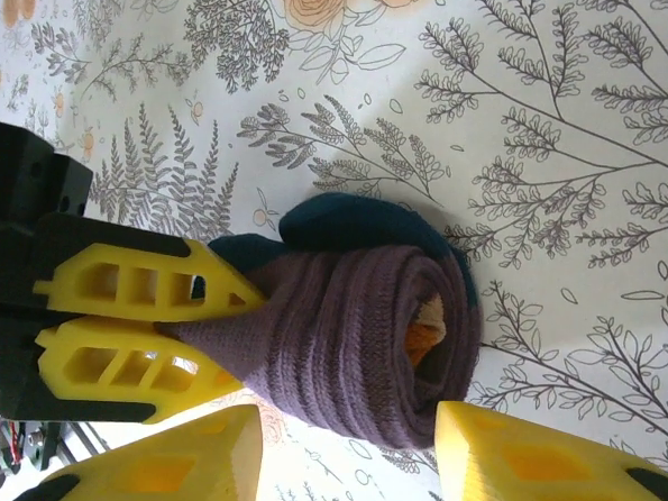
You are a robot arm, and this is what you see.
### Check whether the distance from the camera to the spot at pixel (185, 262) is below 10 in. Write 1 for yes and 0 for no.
1

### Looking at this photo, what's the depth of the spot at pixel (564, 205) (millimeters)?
Roughly 127 mm.

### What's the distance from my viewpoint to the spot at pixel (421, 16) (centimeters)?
Somewhere near 15.2 cm.

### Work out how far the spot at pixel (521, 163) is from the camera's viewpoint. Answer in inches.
Looks like 5.3 in.

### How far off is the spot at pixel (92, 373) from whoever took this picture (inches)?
About 5.0 in from the camera.

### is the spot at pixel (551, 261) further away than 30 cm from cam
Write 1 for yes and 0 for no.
0

